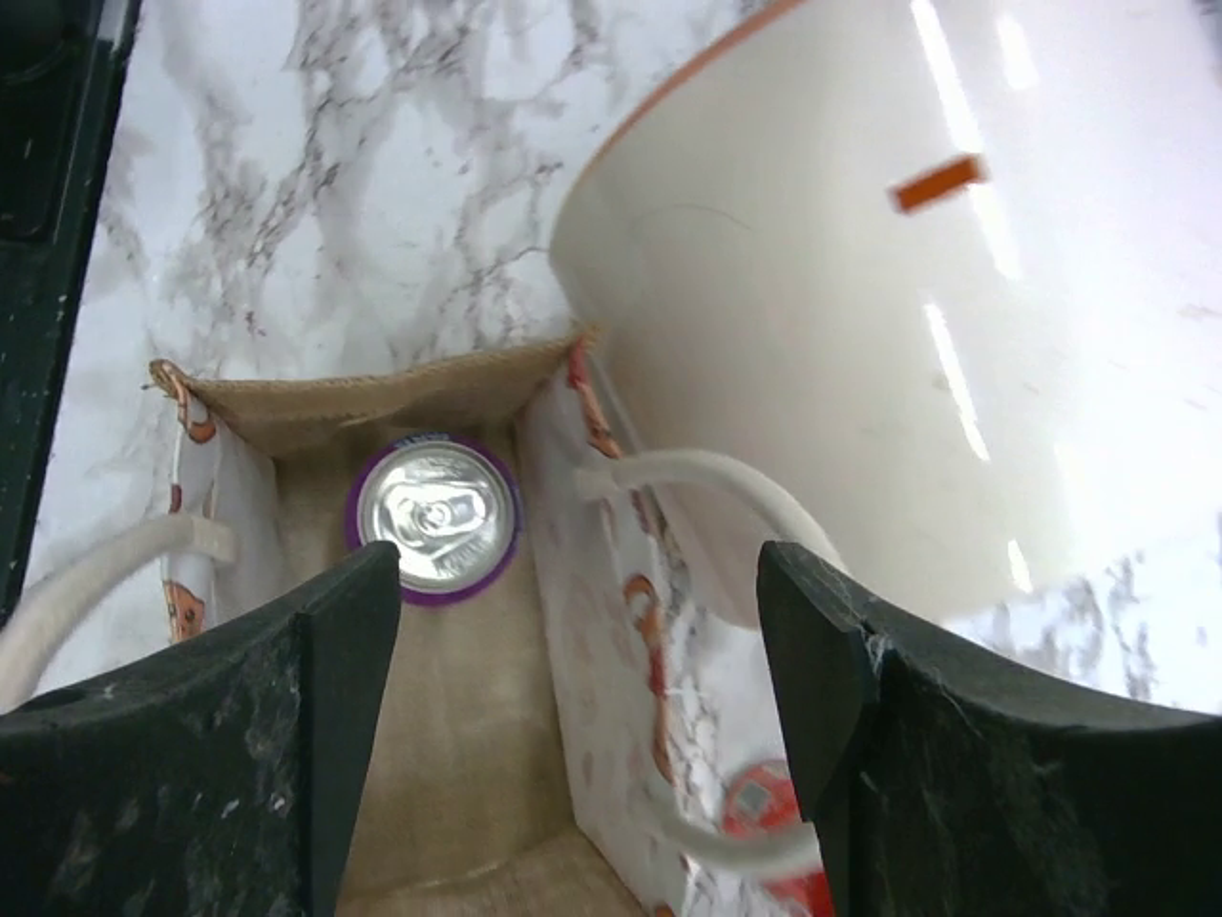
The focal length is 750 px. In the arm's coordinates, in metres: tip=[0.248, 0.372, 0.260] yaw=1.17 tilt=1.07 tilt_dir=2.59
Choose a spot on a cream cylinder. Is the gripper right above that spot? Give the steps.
Cream cylinder: at (860, 287)
Going straight down, the gripper lands at: (496, 571)
Error right in the picture ≈ 0.078 m
Error up in the picture ≈ 0.070 m
Picture right, in the arm's axes = (cos(yaw), sin(yaw)) = (cos(1.17), sin(1.17)) = (0.390, 0.921)
Picture up, in the arm's axes = (-sin(yaw), cos(yaw)) = (-0.921, 0.390)
Move = error right × picture right + error up × picture up = 0.078 × (0.390, 0.921) + 0.070 × (-0.921, 0.390) = (-0.034, 0.099) m
Target = tip + move = (0.248, 0.372) + (-0.034, 0.099) = (0.214, 0.471) m
Length of the move = √((-0.034)² + 0.099²) = 0.105 m
Lined up (within 0.02 m)? 0.105 ≥ 0.02, so no
